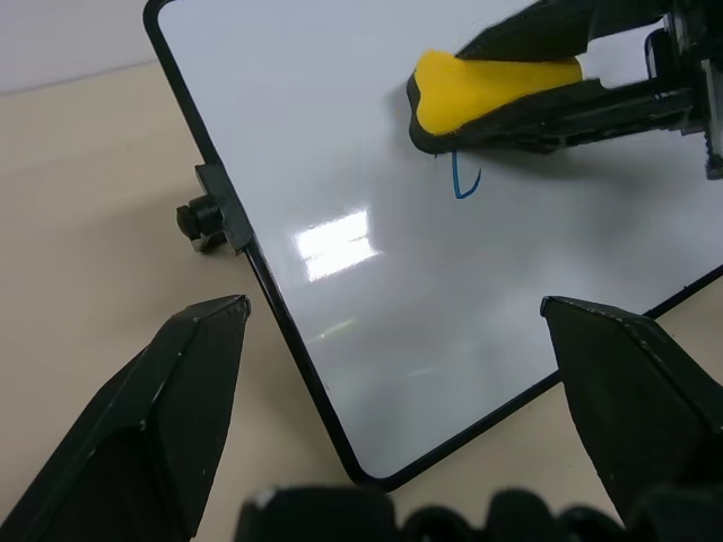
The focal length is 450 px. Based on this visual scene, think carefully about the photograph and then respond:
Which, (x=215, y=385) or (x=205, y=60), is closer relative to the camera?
(x=215, y=385)

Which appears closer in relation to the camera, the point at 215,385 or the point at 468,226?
the point at 215,385

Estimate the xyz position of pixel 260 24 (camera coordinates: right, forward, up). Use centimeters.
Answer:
(-3.9, 17.0, 9.6)

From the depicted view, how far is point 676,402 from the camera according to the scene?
0.208 ft

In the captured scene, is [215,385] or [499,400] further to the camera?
[499,400]

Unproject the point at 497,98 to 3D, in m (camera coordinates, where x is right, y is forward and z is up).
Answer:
(0.052, 0.168, 0.066)

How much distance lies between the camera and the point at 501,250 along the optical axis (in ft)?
0.603

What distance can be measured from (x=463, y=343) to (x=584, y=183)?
0.096 meters

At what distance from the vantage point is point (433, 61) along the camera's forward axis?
0.169 meters

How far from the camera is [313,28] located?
17.7 cm

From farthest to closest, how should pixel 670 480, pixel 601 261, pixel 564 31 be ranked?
pixel 601 261 → pixel 564 31 → pixel 670 480

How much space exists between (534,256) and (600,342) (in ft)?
0.363

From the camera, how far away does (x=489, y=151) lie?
0.190 meters

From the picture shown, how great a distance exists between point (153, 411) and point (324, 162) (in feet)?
0.409

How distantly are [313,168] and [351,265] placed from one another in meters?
0.039

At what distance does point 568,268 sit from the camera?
0.192m

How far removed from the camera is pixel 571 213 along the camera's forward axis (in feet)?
0.645

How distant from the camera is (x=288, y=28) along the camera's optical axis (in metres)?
0.174

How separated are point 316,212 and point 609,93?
106mm

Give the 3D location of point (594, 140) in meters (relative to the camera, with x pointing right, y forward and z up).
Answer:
(0.085, 0.162, 0.049)

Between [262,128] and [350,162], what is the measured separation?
35 mm

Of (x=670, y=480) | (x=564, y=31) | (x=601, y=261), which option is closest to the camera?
(x=670, y=480)

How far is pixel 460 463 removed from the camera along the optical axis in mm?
164
